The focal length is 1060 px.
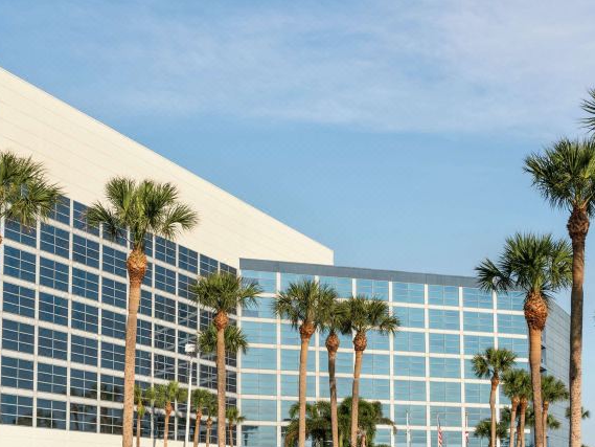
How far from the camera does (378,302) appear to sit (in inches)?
1970

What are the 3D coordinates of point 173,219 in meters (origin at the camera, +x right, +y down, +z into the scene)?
(-4.19, -0.14, 35.43)

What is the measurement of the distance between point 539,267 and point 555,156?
602 centimetres

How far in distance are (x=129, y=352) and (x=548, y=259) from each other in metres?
15.9

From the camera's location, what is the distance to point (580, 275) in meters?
34.3

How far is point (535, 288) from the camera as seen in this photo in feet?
130

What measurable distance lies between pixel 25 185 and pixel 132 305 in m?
5.74

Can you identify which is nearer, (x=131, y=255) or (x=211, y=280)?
(x=131, y=255)

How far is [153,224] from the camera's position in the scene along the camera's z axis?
35212mm

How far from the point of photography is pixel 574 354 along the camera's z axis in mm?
34415

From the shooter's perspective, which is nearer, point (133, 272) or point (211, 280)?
point (133, 272)

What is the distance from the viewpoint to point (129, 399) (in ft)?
113

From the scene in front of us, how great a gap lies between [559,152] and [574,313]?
5.24 metres

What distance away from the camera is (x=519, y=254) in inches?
1562

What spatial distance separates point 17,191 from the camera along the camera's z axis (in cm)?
3116

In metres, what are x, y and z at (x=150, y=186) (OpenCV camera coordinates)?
(-4.99, -1.24, 35.64)

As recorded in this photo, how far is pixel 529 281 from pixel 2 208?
19601 millimetres

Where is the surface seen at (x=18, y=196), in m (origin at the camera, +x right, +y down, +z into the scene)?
(-8.34, -0.81, 31.28)

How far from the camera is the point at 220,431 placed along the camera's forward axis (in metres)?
42.6

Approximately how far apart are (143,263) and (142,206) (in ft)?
6.45

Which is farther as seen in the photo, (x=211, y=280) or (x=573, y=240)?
(x=211, y=280)
